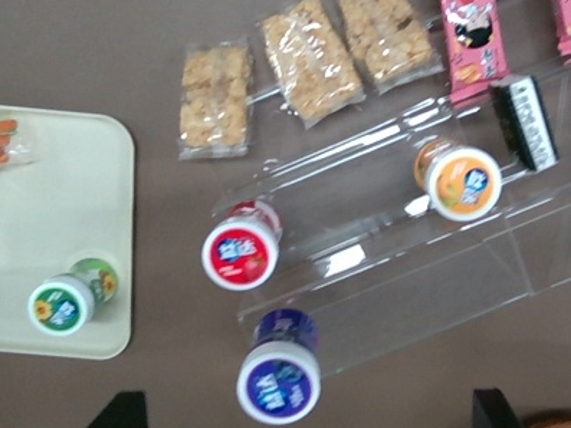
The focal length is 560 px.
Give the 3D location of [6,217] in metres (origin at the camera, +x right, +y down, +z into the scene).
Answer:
(-0.290, 0.003, 0.615)

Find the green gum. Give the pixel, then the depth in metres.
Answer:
(62,303), 0.540 metres

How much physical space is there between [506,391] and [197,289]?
1.213 feet

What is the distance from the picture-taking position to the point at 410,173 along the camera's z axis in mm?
569

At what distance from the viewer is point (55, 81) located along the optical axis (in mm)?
579

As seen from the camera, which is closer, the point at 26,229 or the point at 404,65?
the point at 404,65

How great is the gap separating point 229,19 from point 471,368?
0.458 metres

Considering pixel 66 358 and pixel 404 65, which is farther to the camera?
pixel 66 358

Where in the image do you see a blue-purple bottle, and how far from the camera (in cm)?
(279, 379), 37.5 cm

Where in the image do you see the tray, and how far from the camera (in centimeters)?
[43, 204], 60.8 centimeters

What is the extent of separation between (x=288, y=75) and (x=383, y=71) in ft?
0.297

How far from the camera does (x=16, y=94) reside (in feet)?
1.921

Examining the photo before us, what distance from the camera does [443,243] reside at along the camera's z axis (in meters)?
0.582

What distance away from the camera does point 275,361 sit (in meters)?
0.373

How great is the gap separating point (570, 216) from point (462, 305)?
0.151 meters

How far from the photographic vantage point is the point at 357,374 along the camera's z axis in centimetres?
62.6

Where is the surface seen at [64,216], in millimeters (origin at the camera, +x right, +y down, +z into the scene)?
(-230, 2, 609)

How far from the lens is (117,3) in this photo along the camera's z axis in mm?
557

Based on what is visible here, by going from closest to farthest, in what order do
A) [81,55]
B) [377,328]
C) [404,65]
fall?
[404,65]
[81,55]
[377,328]

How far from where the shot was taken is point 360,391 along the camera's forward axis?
630 millimetres
